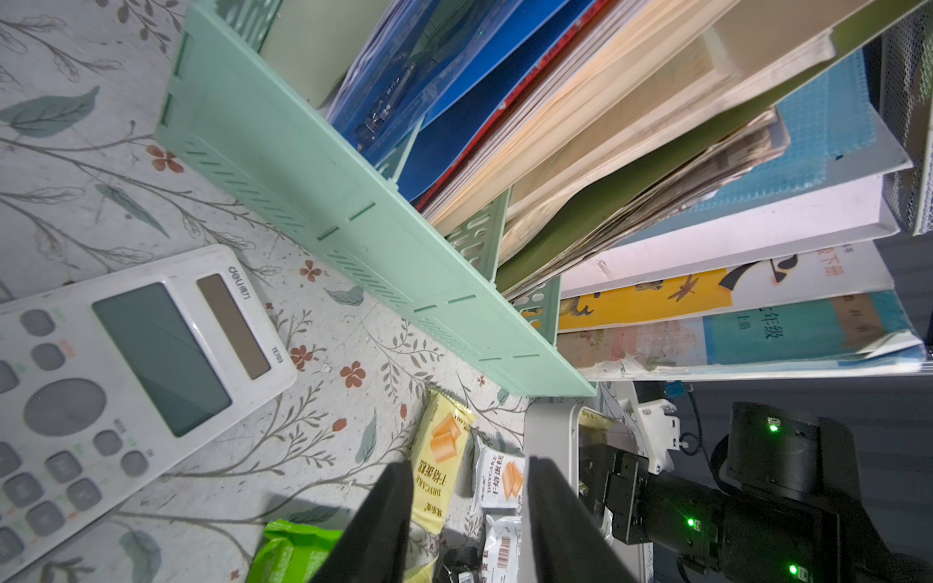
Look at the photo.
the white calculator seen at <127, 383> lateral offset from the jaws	Left by 0.134 m.
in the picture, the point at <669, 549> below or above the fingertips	Below.
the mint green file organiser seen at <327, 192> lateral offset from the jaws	Left by 0.067 m.
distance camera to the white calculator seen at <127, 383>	0.129 m.
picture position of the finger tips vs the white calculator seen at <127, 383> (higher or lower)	Lower.
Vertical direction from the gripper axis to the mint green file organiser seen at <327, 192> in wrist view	Up.
